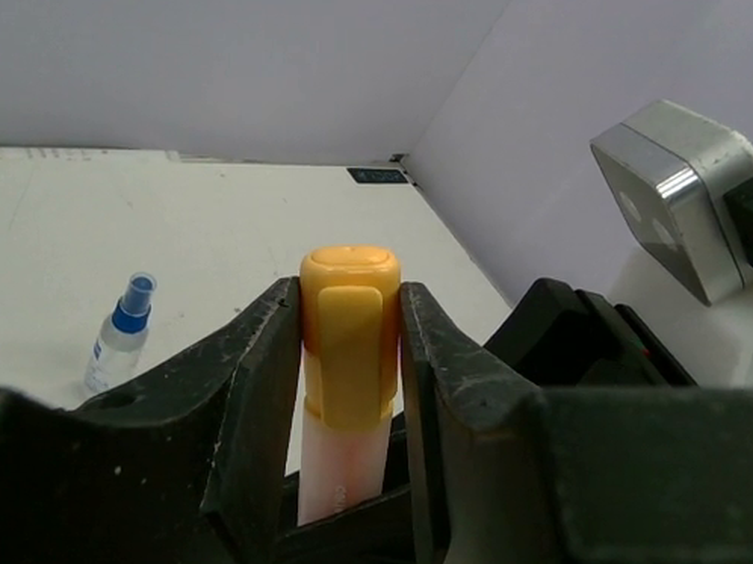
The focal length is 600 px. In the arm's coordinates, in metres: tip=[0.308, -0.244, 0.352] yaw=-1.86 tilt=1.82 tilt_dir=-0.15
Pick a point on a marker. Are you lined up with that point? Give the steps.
Marker: pixel (348, 359)
Where the gripper would land, going straight down: (349, 294)
Error right in the image: about 0.003 m
Error up in the image: about -0.017 m
Image right, in the arm's axes = (cos(yaw), sin(yaw)) = (cos(-1.86), sin(-1.86)) = (-0.285, -0.958)
Image up, in the arm's axes = (-sin(yaw), cos(yaw)) = (0.958, -0.285)
Move = error right * image right + error up * image up = 0.003 * (-0.285, -0.958) + (-0.017) * (0.958, -0.285) = (-0.017, 0.002) m
Target = tip + move = (0.308, -0.244) + (-0.017, 0.002) = (0.291, -0.242) m
Distance to move = sqrt((-0.017)^2 + 0.002^2) = 0.017 m
Lined up (within 0.02 m)? 0.017 < 0.02, so yes
